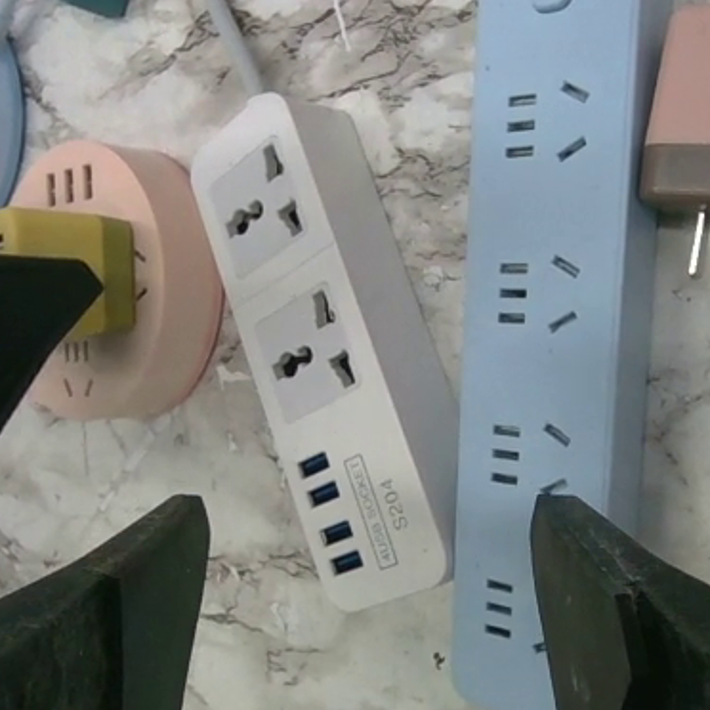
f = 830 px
(1) To bring the blue power strip at [573, 14] horizontally closer to the white multi-socket strip at [354, 390], is moving it leftward in the image the wrong way?
[a] no
[b] yes
Solution: a
(2) Approaching the blue power strip at [573, 14] to sweep it over to the white multi-socket strip at [354, 390]: come at it from the left or right, in camera terms?
[a] right
[b] left
Solution: a
(3) Suppose the picture is drawn on a screen starting at its top row. Which shows up first, the blue power strip at [573, 14] or the white multi-socket strip at [354, 390]?
[a] the white multi-socket strip
[b] the blue power strip
Solution: b
